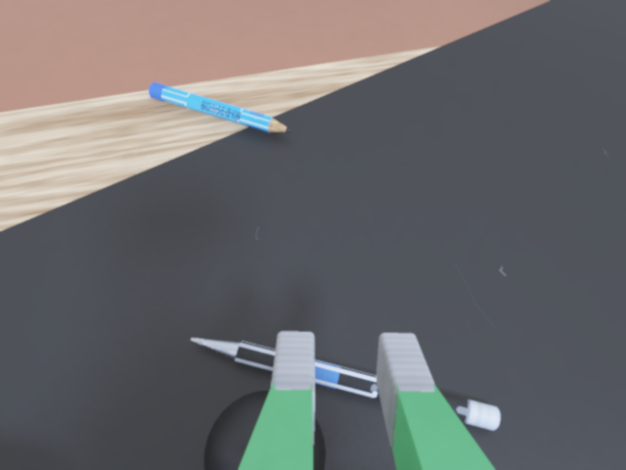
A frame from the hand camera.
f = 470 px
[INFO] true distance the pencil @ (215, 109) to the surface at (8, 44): 151 centimetres
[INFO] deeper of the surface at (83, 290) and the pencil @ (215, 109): The pencil @ (215, 109)
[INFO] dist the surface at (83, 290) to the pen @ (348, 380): 13 centimetres
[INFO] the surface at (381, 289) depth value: 23 centimetres
